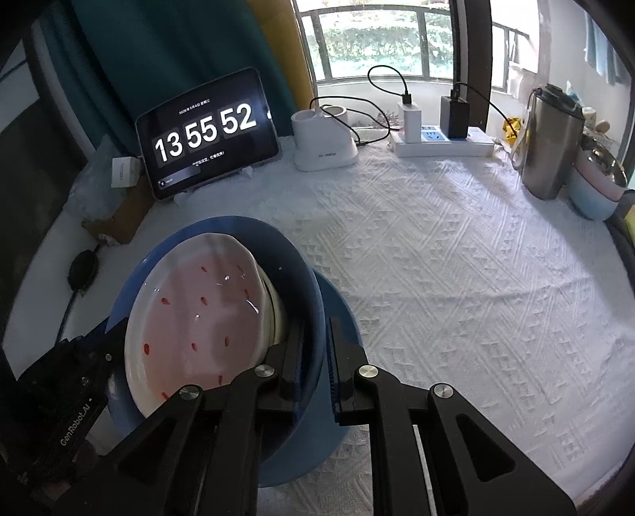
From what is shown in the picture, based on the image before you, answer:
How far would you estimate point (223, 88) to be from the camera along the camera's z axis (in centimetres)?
31.4

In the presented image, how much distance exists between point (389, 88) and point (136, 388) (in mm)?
2004

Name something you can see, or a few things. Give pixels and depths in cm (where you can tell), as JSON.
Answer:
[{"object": "deep blue bowl", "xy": [294, 254], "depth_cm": 13.0}, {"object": "steel tumbler", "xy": [552, 143]}, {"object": "blue plate", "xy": [345, 318]}]

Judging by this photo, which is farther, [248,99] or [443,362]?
[248,99]

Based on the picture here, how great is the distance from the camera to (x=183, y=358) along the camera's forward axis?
0.142 meters

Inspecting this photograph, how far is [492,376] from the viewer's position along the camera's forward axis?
5.74 inches

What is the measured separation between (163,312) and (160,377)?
47 millimetres

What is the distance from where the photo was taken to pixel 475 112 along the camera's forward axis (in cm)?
37.6

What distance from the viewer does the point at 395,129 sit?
1.152 feet

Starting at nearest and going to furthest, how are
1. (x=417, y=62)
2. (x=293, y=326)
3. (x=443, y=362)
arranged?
(x=293, y=326) → (x=443, y=362) → (x=417, y=62)

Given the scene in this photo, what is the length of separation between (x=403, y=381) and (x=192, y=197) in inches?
15.88

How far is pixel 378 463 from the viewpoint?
0.139 ft

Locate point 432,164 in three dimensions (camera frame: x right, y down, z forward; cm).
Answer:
(17.7, -14.3, 31.7)

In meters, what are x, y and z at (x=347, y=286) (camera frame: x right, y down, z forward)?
(0.031, 0.026, 0.228)

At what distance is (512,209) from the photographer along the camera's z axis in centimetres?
24.0

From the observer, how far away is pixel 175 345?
0.474 feet

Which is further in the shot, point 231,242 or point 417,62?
point 417,62

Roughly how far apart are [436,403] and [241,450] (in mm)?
57
